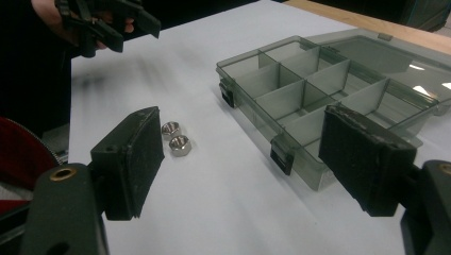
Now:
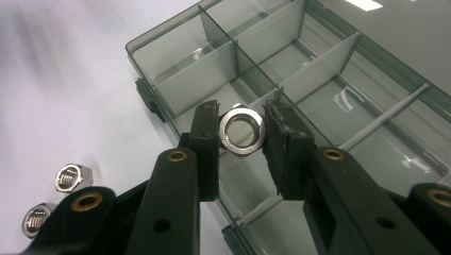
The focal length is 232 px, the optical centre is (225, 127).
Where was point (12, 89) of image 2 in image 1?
[131, 91]
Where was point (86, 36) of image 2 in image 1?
[180, 70]
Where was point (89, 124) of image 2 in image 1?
[180, 109]
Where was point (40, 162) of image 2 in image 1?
hidden
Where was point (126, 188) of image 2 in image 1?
[203, 139]
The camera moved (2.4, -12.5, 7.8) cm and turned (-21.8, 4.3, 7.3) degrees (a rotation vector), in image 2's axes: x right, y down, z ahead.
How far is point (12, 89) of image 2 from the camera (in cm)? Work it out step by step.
Match in image 1: (131, 91)
Lens distortion: small
With the camera's turn undone = (131, 91) rotated by (21.8, -4.3, -7.3) degrees = (84, 3)
Parallax in y = 3 − 89 = -86 px
Pixels from centre = 3 − 127 = -124 px
Depth = (focal length × move down − pixels from centre × move ahead) ÷ parallax = (232 × (-12.5) − (-124) × 7.8) ÷ (-86) = (-2900 − (-967.2)) ÷ (-86) = -1932.8 ÷ (-86) = 22.5 cm
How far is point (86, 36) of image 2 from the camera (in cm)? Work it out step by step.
Match in image 1: (180, 70)
Lens distortion: small
With the camera's turn undone = (180, 70) rotated by (21.8, -4.3, -7.3) degrees = (136, -32)
Parallax in y = -32 − 36 = -68 px
Pixels from centre = -32 − 127 = -159 px
Depth = (focal length × move down − pixels from centre × move ahead) ÷ parallax = (232 × (-12.5) − (-159) × 7.8) ÷ (-68) = (-2900 − (-1240.2)) ÷ (-68) = -1659.8 ÷ (-68) = 24.4 cm
